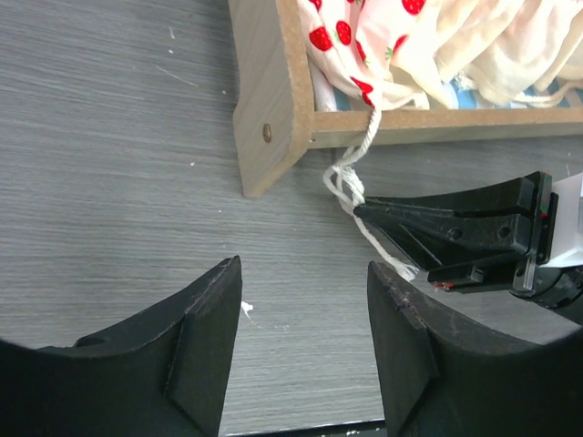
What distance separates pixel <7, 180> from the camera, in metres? The depth is 0.292 metres.
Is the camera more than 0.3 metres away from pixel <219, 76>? Yep
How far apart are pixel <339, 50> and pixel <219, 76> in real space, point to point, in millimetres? My estimate is 147 millimetres.
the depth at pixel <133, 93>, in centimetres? 32.9 centimetres, roughly.
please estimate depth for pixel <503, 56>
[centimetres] It's about 28.6 centimetres away.
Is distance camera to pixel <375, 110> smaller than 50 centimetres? Yep
